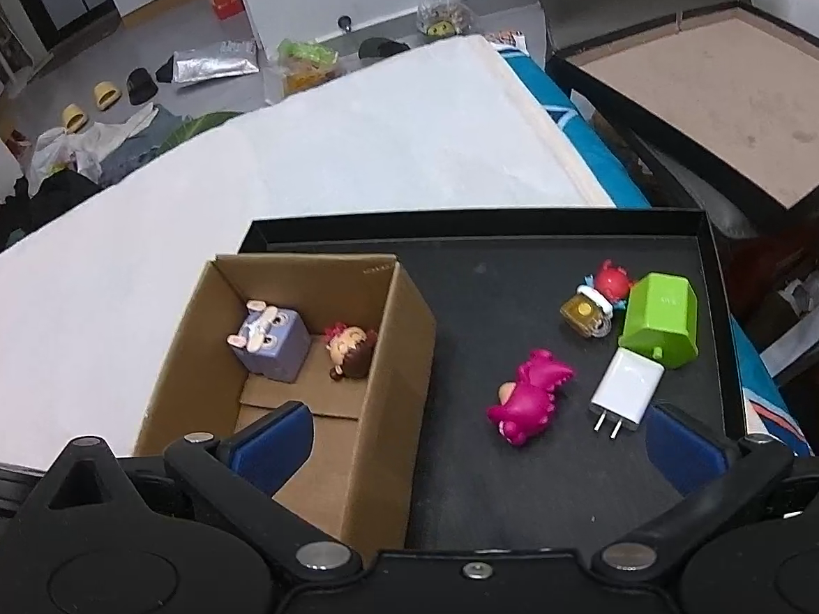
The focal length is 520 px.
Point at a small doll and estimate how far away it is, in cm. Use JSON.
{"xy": [349, 345], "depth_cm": 35.7}
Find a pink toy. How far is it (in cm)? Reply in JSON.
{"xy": [527, 401], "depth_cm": 32.7}
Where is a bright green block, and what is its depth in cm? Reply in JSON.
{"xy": [658, 328], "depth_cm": 32.6}
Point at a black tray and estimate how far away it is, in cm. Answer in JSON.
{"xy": [496, 282], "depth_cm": 41.9}
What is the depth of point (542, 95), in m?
0.55
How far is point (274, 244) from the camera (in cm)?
47.7
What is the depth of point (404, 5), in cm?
141.8
